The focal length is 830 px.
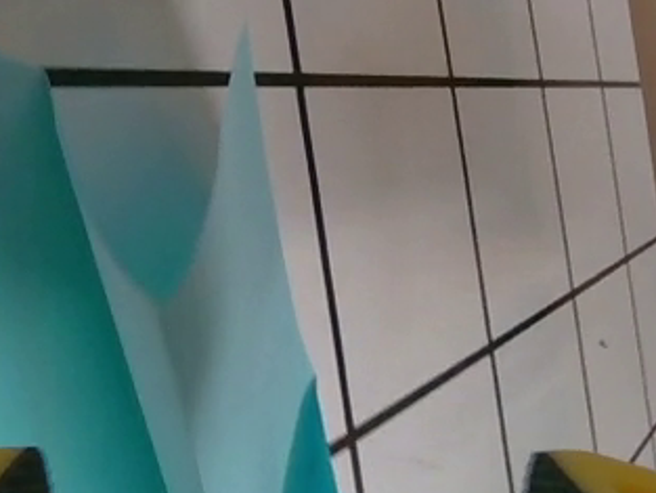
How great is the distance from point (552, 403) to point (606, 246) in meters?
0.12

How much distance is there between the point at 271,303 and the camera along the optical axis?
8.26 inches

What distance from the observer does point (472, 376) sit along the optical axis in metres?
0.30

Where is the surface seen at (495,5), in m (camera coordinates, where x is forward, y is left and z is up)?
(0.351, -0.071, 0.103)

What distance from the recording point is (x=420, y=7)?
0.958 feet

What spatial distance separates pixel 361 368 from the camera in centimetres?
24.2

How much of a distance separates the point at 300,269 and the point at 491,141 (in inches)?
5.68

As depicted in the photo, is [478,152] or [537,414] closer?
[478,152]

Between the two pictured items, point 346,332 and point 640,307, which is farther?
point 640,307

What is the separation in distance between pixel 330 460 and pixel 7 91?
129mm

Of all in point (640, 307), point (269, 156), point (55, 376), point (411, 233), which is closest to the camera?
point (55, 376)

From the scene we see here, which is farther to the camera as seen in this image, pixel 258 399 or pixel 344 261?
pixel 344 261

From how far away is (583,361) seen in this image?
0.40 metres

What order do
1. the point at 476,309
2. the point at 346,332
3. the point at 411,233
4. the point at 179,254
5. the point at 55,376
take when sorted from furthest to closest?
the point at 476,309 > the point at 411,233 > the point at 346,332 > the point at 179,254 > the point at 55,376

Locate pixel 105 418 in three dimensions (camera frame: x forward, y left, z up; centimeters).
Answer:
(16.4, 4.4, -3.4)

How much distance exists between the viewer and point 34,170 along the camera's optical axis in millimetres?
153

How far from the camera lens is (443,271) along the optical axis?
0.29 m

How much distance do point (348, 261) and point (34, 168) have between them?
109mm

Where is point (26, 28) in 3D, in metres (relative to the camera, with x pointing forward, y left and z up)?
(0.153, 0.058, 0.042)

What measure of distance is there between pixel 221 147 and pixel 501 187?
0.563 feet

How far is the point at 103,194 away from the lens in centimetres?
16.6

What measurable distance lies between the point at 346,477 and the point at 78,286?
10.5 cm

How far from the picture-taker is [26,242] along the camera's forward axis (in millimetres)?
150
